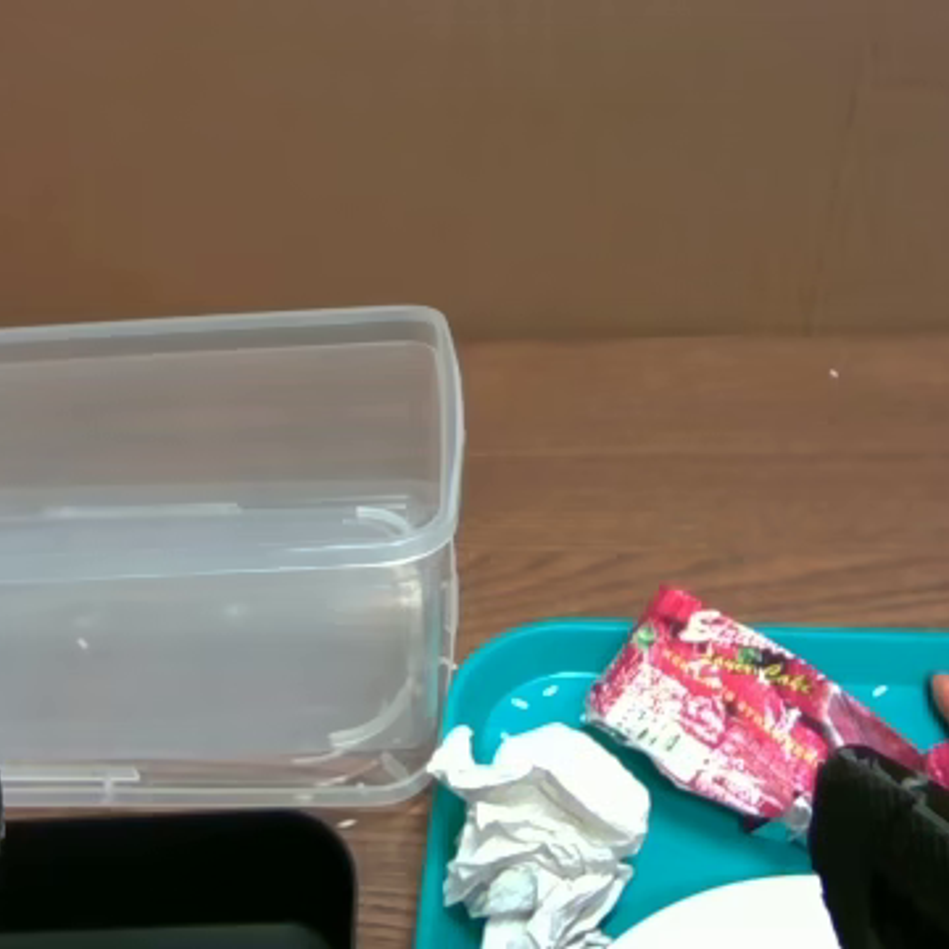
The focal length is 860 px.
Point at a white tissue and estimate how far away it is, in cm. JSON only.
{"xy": [554, 802], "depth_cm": 24.5}
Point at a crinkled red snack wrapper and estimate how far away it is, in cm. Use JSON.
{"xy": [707, 697], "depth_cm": 29.1}
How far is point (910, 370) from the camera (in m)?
0.54
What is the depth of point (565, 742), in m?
0.27
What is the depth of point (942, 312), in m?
0.58
